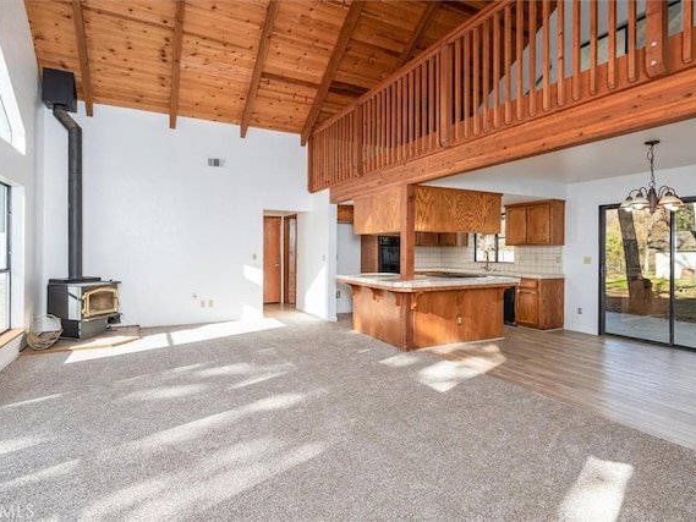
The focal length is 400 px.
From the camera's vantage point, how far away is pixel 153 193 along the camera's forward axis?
6124 mm

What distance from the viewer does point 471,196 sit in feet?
17.5

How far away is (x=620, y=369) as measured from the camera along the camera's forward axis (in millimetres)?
4068

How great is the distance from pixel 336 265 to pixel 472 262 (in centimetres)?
267

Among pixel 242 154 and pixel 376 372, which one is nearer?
pixel 376 372

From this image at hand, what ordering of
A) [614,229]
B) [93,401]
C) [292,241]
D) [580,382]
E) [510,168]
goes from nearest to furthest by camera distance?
[93,401] < [580,382] < [510,168] < [614,229] < [292,241]

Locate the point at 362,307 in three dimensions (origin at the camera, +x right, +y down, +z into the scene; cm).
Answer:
(21, 67, 576)

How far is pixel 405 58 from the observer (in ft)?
19.9

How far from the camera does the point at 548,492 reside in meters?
1.97

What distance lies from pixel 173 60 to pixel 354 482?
216 inches

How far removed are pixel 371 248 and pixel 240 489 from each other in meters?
5.82

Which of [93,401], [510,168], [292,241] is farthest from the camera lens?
[292,241]

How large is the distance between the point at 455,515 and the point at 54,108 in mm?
6180

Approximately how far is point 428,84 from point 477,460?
12.0 feet

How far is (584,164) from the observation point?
4.79 meters

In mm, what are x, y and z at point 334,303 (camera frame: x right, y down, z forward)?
(-229, 722, 6769)

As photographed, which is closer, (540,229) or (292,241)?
(540,229)

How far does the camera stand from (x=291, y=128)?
701cm

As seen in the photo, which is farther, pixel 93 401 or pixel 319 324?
pixel 319 324

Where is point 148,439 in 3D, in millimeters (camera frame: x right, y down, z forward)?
(-1232, 1102, 2471)

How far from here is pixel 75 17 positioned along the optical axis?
4.60 metres

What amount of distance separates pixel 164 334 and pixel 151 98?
136 inches

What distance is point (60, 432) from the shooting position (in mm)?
2559
